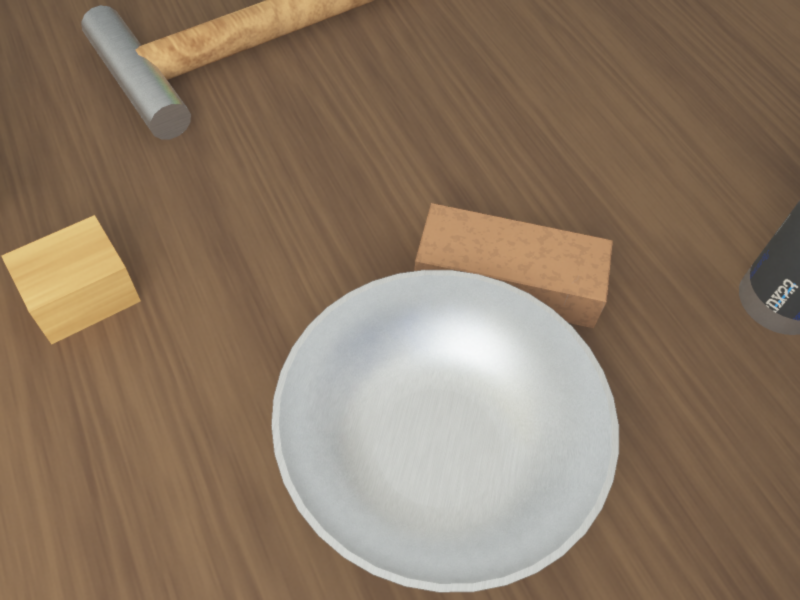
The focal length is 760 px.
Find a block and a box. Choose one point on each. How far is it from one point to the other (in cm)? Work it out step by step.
Block: pixel (71, 279), depth ≈ 38.3 cm
Box: pixel (521, 259), depth ≈ 40.6 cm
Gap across the image ≈ 23.0 cm
Depth gap = 40.6 - 38.3 = 2.3 cm
Straight-line distance = sqrt(gap across the image^2 + depth gap^2) = sqrt(23.0^2 + 2.3^2) = 23.1 cm
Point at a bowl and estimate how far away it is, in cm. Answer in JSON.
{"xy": [445, 431], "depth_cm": 37.7}
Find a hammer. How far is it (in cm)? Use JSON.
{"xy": [192, 51], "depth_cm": 49.7}
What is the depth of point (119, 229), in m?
0.44
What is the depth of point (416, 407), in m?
0.38
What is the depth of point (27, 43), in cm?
52.4
